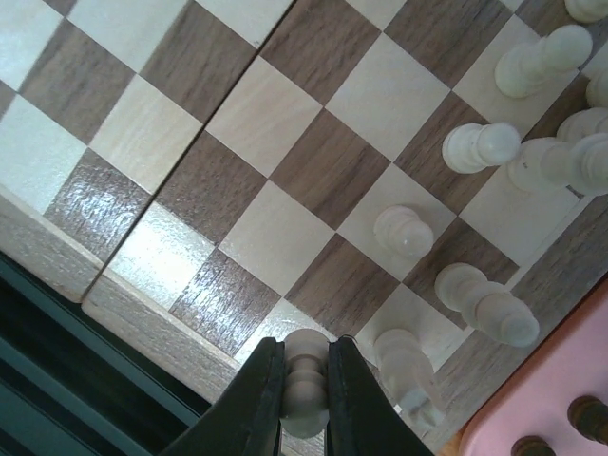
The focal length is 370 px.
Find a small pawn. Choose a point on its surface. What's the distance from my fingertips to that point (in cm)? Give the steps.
Where the fingertips would meet: at (308, 359), depth: about 9.5 cm
Small pawn: at (530, 64), depth: about 10.7 cm
Ahead = object depth - fingertip depth = 10.7 - 9.5 = 1.2 cm
Right of the fingertips: about 6.5 cm
Down from the fingertips: about -8.1 cm
Straight-line distance = sqrt(ahead^2 + right^2 + down^2) = sqrt(1.2^2 + 6.5^2 + (-8.1)^2) = 10.5 cm
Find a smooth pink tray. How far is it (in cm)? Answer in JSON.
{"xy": [566, 370], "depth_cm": 15.9}
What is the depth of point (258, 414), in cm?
5.9
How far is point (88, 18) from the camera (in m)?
0.122
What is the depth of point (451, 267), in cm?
12.9
